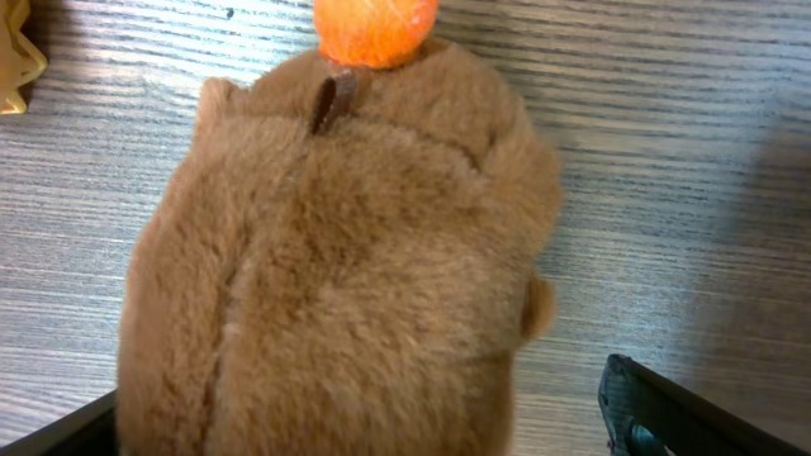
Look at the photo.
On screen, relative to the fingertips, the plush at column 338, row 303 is higher.
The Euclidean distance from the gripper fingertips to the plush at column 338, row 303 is 3.9 centimeters.
